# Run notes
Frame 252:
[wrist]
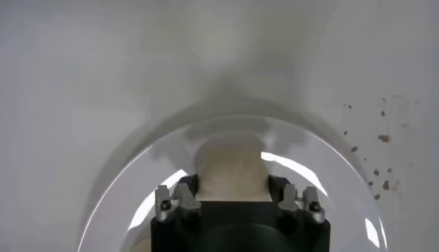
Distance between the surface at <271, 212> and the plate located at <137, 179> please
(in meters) 0.129 meters
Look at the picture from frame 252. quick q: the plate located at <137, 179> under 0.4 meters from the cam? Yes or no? yes
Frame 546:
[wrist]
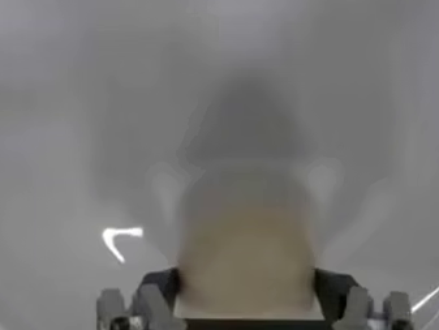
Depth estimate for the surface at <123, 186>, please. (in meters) 0.233 meters
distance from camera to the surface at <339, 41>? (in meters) 0.232 meters
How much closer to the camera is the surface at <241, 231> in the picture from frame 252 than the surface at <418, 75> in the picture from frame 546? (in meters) 0.097 meters
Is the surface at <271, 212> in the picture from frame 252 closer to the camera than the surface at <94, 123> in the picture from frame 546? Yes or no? yes
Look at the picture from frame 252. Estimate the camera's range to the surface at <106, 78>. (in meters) 0.225 meters
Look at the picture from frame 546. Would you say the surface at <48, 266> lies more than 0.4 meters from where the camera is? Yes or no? no
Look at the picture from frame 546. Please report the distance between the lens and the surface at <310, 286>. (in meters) 0.223 meters
